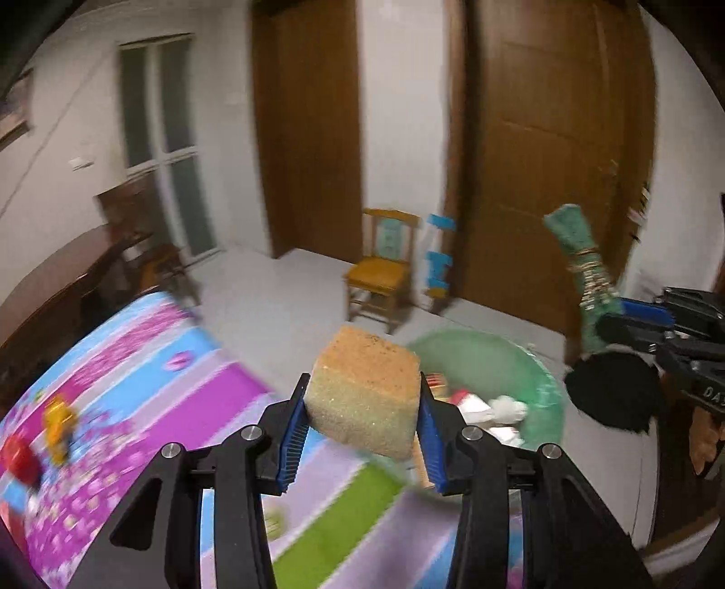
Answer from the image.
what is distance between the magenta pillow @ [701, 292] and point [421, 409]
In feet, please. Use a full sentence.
I can't tell, because I don't see any magenta pillow.

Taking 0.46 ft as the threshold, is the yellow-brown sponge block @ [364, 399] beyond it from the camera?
nope

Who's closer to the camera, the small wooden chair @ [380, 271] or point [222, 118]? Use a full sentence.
Comparing the small wooden chair @ [380, 271] with point [222, 118], the nearer to the camera is the small wooden chair @ [380, 271].

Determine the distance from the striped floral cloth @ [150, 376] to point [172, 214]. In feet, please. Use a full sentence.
From the striped floral cloth @ [150, 376] to point [172, 214] it is 7 ft.

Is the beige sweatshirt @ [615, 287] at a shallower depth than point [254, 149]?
I can't tell, because I don't see any beige sweatshirt.

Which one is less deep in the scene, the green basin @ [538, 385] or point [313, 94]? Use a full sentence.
Measured from the camera, the closer of the green basin @ [538, 385] and point [313, 94] is the green basin @ [538, 385].

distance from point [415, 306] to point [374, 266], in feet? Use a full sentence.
The direct distance between point [415, 306] and point [374, 266] works out to 1 ft.

